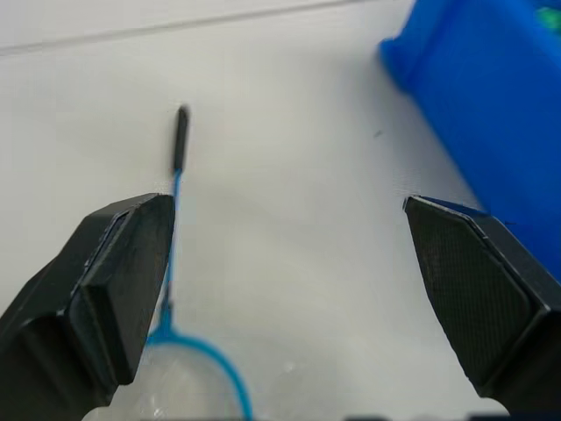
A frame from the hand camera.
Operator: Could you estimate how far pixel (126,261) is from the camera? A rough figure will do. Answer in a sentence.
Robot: Pixel (126,261) sits 7cm from the camera.
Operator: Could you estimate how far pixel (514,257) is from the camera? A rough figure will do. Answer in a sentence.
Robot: Pixel (514,257) sits 6cm from the camera.
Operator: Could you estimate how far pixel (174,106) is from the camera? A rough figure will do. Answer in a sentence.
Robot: Pixel (174,106) sits 19cm from the camera.
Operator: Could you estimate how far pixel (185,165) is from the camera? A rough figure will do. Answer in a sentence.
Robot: Pixel (185,165) sits 18cm from the camera.
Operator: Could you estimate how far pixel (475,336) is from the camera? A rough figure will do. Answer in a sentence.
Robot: Pixel (475,336) sits 7cm from the camera.
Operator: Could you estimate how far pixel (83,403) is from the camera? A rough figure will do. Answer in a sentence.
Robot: Pixel (83,403) sits 6cm from the camera.
